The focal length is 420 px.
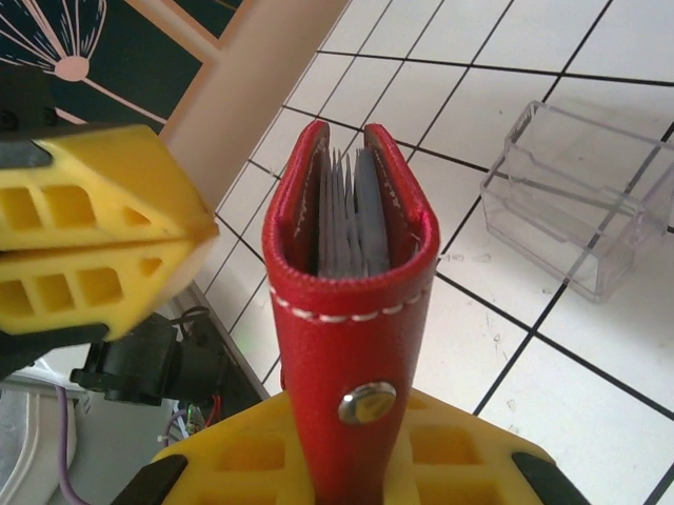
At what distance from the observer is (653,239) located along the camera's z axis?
10.34 inches

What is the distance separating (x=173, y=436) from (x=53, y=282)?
47.3 centimetres

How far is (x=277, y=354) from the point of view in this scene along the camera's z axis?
0.448 m

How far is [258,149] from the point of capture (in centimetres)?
65.1

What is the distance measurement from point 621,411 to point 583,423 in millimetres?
22

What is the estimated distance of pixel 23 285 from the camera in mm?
110

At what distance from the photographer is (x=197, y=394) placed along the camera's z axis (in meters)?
0.456

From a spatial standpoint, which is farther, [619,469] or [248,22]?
[248,22]

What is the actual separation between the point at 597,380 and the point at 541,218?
122mm

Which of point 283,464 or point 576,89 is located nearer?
point 283,464

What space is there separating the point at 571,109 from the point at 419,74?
7.42 inches

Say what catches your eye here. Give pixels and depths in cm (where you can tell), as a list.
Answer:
- red card holder (353, 317): 4.2 cm
- credit cards (342, 223)
- white tiled table (495, 63): 40.3 cm
- clear plastic box (579, 201)

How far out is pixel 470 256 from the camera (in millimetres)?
344

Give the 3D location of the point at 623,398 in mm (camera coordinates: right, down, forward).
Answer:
(170, 83, 243)

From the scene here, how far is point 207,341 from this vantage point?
52.4cm

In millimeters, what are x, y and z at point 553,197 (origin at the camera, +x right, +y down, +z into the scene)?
(166, -46, 316)

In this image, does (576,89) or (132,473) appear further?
(132,473)

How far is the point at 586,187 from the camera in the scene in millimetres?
303
